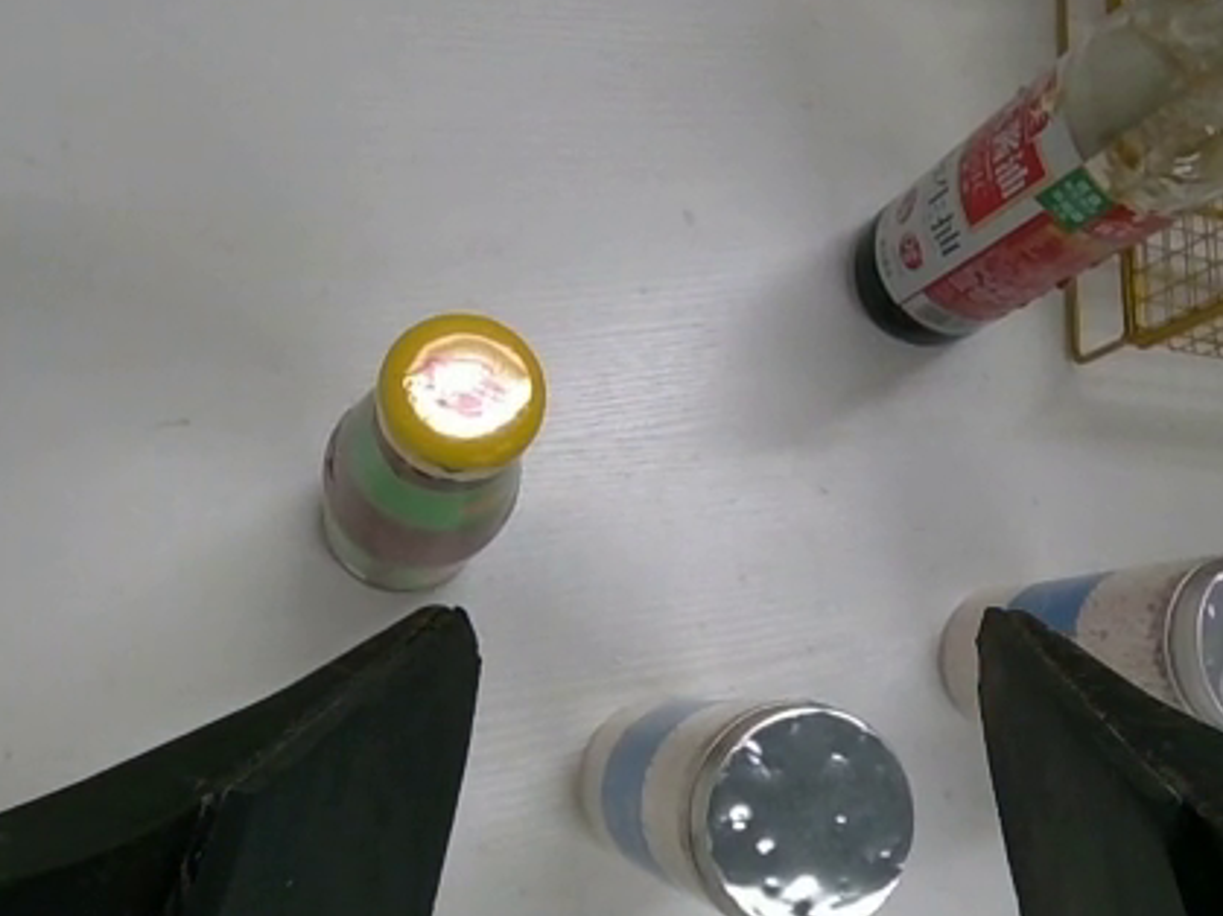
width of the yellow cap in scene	33mm
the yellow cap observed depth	228mm
